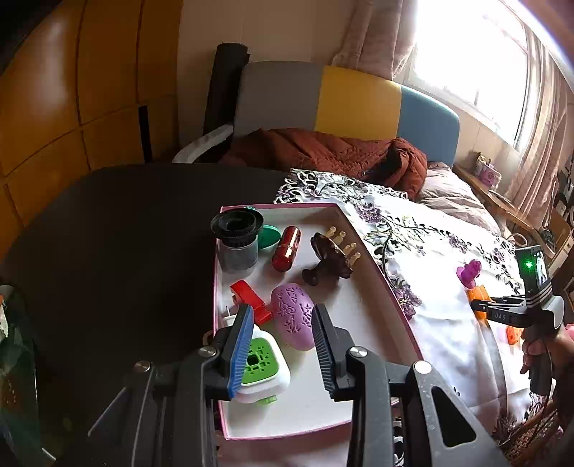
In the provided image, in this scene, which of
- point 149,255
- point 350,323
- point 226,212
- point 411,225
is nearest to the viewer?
point 350,323

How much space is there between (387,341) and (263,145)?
0.756m

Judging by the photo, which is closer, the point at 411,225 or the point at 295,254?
the point at 295,254

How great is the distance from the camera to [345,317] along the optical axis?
23.3cm

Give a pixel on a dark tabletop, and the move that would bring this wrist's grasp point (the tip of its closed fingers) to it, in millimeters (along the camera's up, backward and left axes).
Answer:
(118, 234), offset (64, -173, 281)

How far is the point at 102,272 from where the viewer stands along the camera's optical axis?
24.3cm

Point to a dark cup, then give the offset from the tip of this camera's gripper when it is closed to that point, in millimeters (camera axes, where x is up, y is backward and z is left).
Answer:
(237, 241), offset (45, -99, 47)

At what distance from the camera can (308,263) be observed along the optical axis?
29.0cm

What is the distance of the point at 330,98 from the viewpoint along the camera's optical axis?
2.577 feet

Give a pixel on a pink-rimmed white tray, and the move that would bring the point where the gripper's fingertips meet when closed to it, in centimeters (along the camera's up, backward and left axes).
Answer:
[359, 305], offset (-3.0, -11.4, -9.1)

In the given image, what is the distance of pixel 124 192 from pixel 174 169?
0.146 meters

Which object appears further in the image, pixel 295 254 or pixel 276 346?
pixel 295 254

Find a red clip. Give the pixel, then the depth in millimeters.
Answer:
(251,296), 208 millimeters

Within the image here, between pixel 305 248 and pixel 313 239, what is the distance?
5.4cm

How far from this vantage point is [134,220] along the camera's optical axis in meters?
0.332

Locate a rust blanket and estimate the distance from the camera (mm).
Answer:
[323, 155], 710 mm

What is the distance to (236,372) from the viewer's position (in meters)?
0.070

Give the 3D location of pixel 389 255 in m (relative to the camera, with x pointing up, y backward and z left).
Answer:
(-0.008, -0.318, -0.167)

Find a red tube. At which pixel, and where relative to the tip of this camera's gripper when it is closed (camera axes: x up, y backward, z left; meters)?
(286, 248), offset (0.038, -0.142, -0.005)

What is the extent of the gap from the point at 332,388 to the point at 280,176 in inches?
18.45

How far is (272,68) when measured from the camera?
0.759m

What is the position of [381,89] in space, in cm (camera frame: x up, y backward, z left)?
(73.3, -72.6, -45.2)

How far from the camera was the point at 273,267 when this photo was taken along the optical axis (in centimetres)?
26.9
